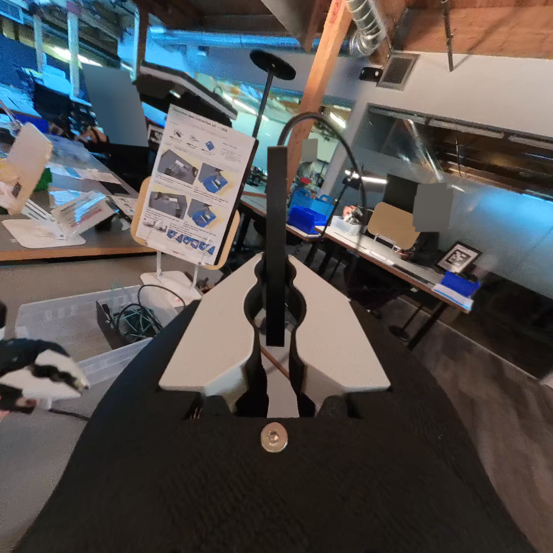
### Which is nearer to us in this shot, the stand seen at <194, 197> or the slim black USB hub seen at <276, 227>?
slim black USB hub

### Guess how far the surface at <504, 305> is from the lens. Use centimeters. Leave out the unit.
299.7

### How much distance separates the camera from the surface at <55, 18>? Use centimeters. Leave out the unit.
441.5

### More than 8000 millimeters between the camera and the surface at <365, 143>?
No.

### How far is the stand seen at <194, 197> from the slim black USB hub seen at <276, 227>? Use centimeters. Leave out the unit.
74.3

